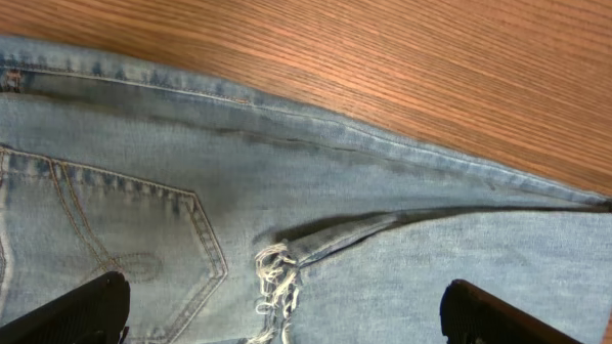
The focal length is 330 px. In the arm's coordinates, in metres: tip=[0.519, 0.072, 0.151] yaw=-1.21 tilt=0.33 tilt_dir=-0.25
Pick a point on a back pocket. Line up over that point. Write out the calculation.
Back pocket: at (114, 244)
Going straight down, the gripper lands at: (245, 180)
Error right in the picture ≈ -0.095 m
Error up in the picture ≈ -0.044 m
Picture right, in the arm's axes = (cos(yaw), sin(yaw)) = (cos(-1.21), sin(-1.21)) = (0.353, -0.936)
Picture up, in the arm's axes = (-sin(yaw), cos(yaw)) = (0.936, 0.353)
Move = error right × picture right + error up × picture up = -0.095 × (0.353, -0.936) + (-0.044) × (0.936, 0.353) = (-0.075, 0.073) m
New position = tip + move = (0.519, 0.072) + (-0.075, 0.073) = (0.444, 0.145) m
Length of the move = √((-0.075)² + 0.073²) = 0.105 m
Lined up to begin with (within 0.02 m)? 0.105 ≥ 0.02, so no
